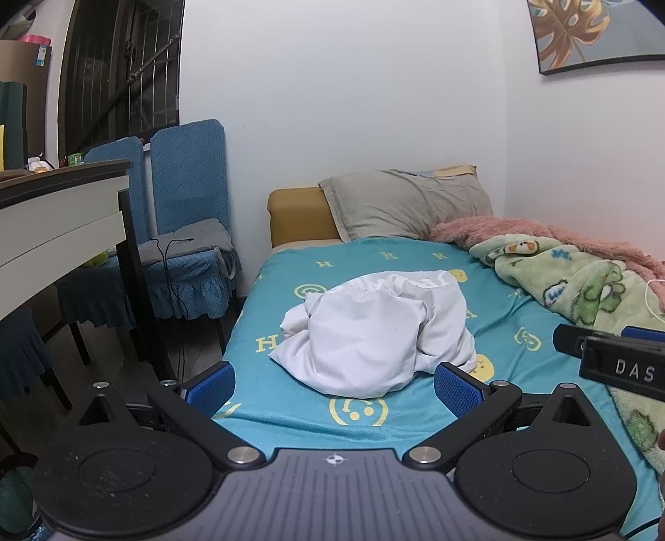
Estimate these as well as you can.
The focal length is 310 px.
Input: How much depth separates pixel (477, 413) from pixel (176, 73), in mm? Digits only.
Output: 961
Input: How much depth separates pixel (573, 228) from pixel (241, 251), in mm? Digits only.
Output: 473
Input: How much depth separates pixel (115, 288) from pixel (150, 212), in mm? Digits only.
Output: 321
